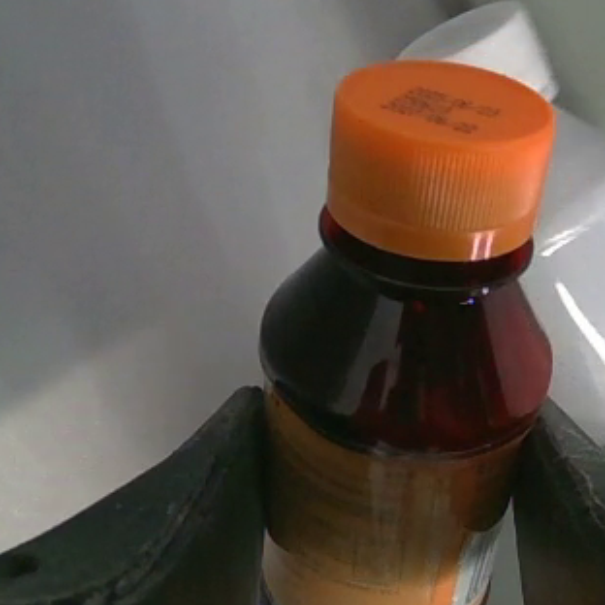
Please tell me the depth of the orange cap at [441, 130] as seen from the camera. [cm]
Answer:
Around 9.9 cm.
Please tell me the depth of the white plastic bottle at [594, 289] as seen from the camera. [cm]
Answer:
Around 18.2 cm.
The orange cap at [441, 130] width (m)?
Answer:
Around 0.027 m.
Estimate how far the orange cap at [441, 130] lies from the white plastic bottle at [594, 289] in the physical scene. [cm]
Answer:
Around 9.2 cm.
